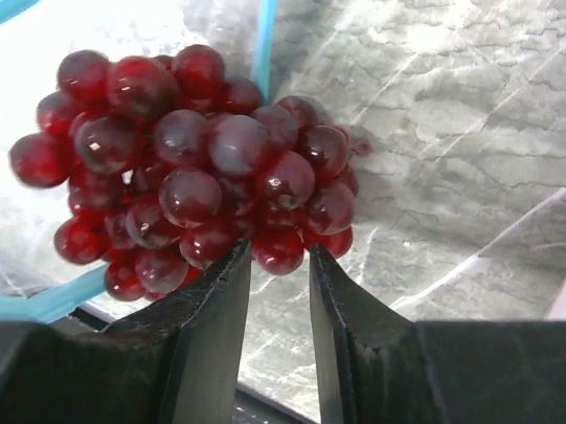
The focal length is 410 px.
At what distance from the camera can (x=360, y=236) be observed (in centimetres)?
19.3

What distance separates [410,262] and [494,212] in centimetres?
4.3

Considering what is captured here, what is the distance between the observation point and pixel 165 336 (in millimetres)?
67

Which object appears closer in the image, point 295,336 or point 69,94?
point 69,94

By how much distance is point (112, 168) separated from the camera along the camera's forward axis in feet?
0.440

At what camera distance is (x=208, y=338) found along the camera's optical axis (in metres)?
0.087

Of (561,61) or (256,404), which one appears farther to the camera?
(256,404)

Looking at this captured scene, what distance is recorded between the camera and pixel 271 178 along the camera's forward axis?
5.23 inches

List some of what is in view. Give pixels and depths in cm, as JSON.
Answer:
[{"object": "grey marbled table", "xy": [473, 110], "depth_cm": 15.1}]

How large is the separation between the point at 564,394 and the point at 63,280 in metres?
0.329

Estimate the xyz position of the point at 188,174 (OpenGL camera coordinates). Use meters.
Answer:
(-0.030, 0.012, -0.131)

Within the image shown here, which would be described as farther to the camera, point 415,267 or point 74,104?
point 415,267

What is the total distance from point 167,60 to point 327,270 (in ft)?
0.333

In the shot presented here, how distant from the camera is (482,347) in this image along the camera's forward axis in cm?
3.2

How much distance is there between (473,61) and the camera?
14.4cm

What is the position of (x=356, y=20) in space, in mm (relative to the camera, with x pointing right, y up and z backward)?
(28, 73, -153)

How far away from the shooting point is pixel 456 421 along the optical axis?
0.096ft

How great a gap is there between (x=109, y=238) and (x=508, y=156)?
0.511 ft
